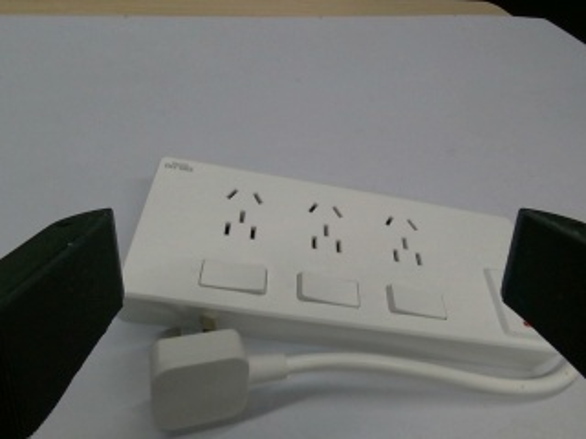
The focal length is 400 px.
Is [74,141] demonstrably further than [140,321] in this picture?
Yes

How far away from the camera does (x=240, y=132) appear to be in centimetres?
28.0

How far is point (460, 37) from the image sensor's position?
48.1 cm

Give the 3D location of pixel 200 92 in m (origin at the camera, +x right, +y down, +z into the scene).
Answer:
(-0.070, -0.096, 0.298)

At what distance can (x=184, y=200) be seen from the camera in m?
0.201

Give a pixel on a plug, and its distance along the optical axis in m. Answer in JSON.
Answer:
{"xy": [200, 379], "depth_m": 0.144}

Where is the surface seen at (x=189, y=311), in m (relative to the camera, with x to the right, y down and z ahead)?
(-0.045, 0.040, 0.171)

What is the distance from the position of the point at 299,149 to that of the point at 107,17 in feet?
0.694

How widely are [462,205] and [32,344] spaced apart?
0.908 ft

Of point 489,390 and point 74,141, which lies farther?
point 74,141

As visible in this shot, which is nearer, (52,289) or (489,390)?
(52,289)

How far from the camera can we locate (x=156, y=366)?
13.9cm

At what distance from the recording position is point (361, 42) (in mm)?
410

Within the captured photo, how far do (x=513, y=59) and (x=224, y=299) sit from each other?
1.573ft

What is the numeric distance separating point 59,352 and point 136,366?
111mm

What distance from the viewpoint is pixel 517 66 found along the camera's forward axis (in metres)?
0.463

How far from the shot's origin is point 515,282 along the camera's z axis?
0.092 m

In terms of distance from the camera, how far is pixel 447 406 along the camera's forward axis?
0.189 m
